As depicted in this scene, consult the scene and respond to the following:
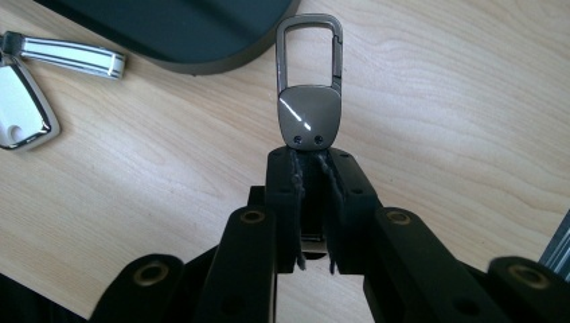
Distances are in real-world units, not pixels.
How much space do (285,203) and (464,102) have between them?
0.635 ft

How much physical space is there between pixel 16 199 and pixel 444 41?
1.105ft

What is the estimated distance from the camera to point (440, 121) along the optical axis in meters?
0.211

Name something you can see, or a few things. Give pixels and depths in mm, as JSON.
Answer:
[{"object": "black oval tray", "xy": [202, 41], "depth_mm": 209}, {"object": "dark metal carabiner keychain", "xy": [309, 101], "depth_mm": 96}]

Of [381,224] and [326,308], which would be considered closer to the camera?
[381,224]

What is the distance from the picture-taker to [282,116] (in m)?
0.096

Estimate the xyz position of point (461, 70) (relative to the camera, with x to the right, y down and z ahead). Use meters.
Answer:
(0.128, -0.065, 0.209)

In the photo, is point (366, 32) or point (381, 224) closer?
point (381, 224)

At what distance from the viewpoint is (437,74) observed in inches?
8.25

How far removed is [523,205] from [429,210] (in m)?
0.069

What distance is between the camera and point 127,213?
21.7cm

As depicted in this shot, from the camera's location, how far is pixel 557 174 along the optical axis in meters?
0.211

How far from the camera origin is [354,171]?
0.088m

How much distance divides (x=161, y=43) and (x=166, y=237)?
0.465 ft

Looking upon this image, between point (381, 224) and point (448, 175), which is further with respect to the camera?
point (448, 175)

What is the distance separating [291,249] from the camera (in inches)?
3.03

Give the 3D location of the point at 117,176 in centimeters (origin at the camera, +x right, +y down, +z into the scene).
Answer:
(-12.4, 1.2, 21.6)

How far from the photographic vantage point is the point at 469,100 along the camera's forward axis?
210mm
